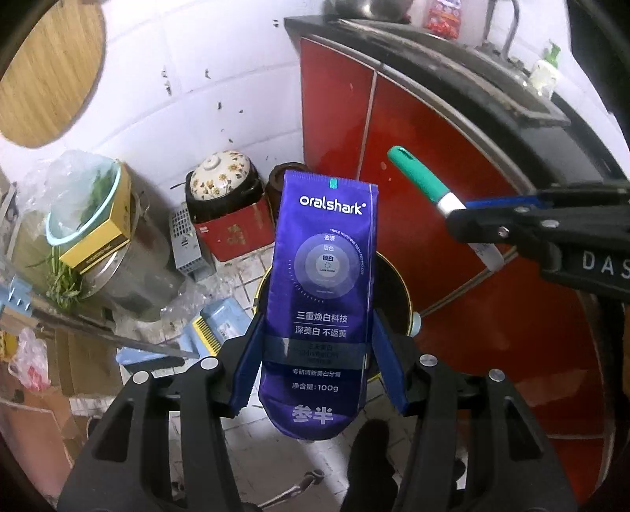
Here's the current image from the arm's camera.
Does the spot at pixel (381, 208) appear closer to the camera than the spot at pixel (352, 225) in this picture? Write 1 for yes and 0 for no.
0
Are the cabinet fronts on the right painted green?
No
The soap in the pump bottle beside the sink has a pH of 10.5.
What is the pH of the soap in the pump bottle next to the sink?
10.5
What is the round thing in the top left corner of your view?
It is a round, light-brown wooden board against the white tiled wall.
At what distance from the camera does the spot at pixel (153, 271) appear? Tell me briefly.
Depth: 70.3 cm.
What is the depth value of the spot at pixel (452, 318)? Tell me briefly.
46.9 cm or so.
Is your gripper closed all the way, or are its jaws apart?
Open, jaws apart around an item
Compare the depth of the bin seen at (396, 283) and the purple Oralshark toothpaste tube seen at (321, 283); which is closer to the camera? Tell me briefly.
Pretty sure it's the purple Oralshark toothpaste tube.
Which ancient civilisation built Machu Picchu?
The Inca
